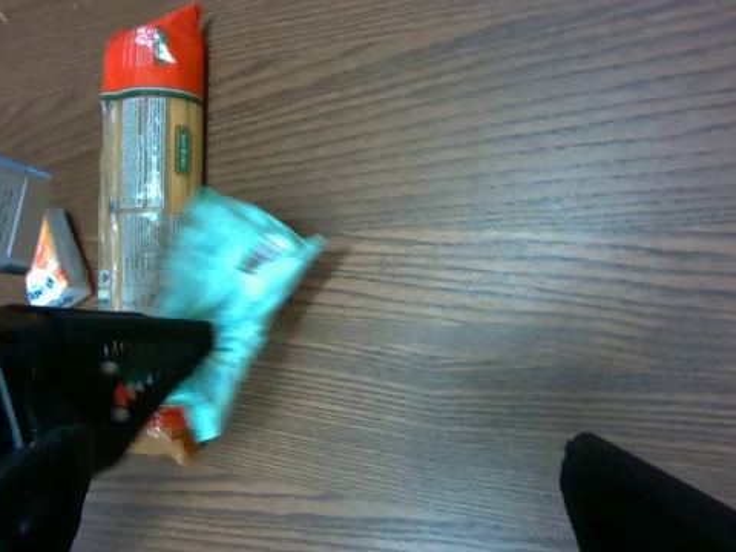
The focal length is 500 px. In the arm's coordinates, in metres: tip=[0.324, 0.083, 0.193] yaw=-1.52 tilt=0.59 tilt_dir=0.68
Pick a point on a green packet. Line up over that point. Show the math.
Green packet: at (236, 259)
Going straight down, the gripper lands at: (458, 348)
Error right in the picture ≈ -0.114 m
Error up in the picture ≈ 0.050 m
Picture right, in the arm's axes = (cos(yaw), sin(yaw)) = (cos(-1.52), sin(-1.52)) = (0.051, -0.999)
Picture up, in the arm's axes = (-sin(yaw), cos(yaw)) = (0.999, 0.051)
Move = error right × picture right + error up × picture up = -0.114 × (0.051, -0.999) + 0.050 × (0.999, 0.051) = (0.044, 0.116) m
Target = tip + move = (0.324, 0.083) + (0.044, 0.116) = (0.368, 0.199) m
Distance to move = √(0.044² + 0.116²) = 0.124 m
Lined up before moving (within 0.02 m)? 0.124 ≥ 0.02, so no
